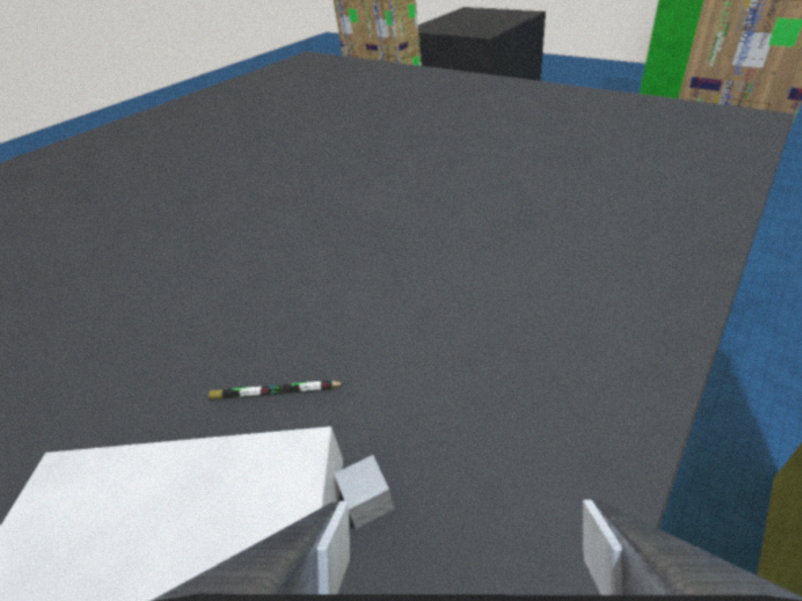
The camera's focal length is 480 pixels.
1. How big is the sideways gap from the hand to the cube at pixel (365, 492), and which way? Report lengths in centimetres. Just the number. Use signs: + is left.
6
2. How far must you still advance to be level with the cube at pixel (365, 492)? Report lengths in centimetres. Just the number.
18
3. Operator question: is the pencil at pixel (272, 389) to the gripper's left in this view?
Yes.
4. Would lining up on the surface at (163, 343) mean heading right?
No.
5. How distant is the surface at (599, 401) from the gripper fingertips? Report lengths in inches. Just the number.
12
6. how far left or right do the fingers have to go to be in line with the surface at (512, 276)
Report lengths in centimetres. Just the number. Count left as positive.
-6
